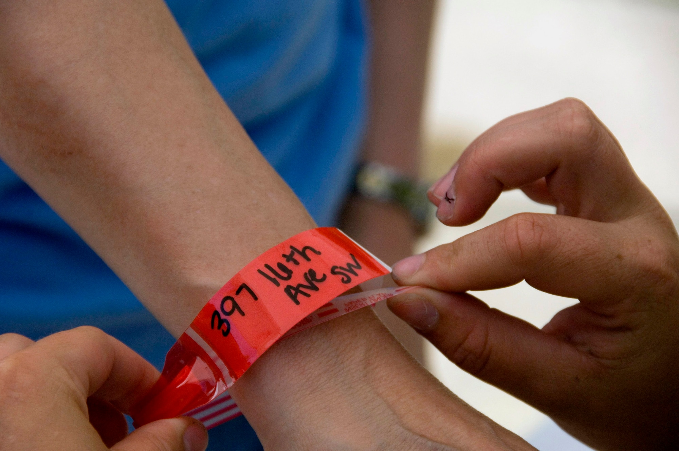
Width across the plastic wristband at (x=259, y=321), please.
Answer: 2.5 centimeters wide.
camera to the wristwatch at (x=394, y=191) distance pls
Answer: It's about 42.2 centimeters away.
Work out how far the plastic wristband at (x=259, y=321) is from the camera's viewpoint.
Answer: 23.5 centimeters, roughly.
